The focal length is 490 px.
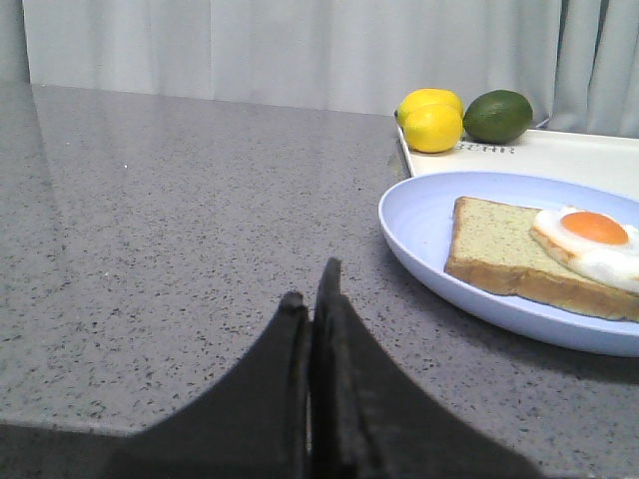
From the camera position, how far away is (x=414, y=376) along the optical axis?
0.23 metres

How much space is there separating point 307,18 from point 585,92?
43.1 centimetres

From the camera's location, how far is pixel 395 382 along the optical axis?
7.9 cm

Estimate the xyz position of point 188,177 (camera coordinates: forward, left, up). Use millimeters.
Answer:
(454, 122, 37)

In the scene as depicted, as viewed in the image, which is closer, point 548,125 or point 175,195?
point 175,195

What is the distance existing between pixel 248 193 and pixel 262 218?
0.05 metres

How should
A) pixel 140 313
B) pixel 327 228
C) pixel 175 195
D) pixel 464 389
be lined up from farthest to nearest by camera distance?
pixel 175 195, pixel 327 228, pixel 140 313, pixel 464 389

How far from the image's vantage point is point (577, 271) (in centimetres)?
27.7

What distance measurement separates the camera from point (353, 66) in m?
0.75

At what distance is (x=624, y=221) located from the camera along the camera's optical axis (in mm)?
376

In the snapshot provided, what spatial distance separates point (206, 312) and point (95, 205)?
176mm

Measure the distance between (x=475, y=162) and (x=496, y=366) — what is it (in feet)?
1.17

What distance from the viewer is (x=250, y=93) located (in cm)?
77.0

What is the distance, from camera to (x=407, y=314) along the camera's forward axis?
10.72 inches

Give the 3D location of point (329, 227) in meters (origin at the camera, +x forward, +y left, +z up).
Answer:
(0.373, -0.007, -0.007)

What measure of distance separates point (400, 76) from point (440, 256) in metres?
0.49

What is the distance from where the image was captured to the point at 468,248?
11.84 inches

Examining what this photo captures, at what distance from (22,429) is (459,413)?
174 mm

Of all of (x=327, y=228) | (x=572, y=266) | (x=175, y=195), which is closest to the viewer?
(x=572, y=266)

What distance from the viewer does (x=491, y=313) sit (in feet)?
0.80

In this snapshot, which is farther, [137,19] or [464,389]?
[137,19]

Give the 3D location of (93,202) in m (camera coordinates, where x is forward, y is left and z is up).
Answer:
(0.388, 0.179, 0.012)

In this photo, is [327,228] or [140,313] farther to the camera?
[327,228]
